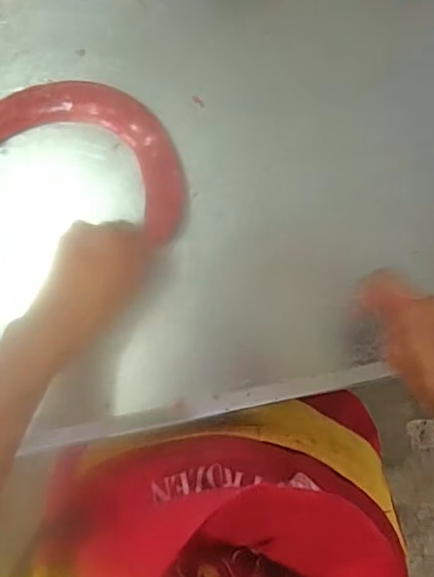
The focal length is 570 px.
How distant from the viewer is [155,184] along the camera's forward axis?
55.3 cm

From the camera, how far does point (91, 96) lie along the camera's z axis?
0.542 meters

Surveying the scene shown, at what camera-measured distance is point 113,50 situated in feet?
1.860

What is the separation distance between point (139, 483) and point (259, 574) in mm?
141

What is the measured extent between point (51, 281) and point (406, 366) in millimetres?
281

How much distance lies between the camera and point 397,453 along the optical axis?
1461mm

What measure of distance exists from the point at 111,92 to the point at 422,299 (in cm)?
34.1

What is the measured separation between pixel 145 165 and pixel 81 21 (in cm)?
15.9

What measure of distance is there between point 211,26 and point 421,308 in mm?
396

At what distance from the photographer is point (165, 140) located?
550 millimetres

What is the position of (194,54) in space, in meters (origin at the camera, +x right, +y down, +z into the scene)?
(-0.025, -0.268, 0.631)

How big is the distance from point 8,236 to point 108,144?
0.138 metres

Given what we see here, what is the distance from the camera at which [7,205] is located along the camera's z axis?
569 mm

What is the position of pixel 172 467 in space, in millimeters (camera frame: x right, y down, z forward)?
(-36, 143, 483)

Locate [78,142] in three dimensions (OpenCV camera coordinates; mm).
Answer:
(-135, -146, 556)

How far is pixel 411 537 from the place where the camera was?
4.758 feet

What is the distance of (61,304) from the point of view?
1.468 ft

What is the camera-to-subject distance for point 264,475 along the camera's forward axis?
469 mm
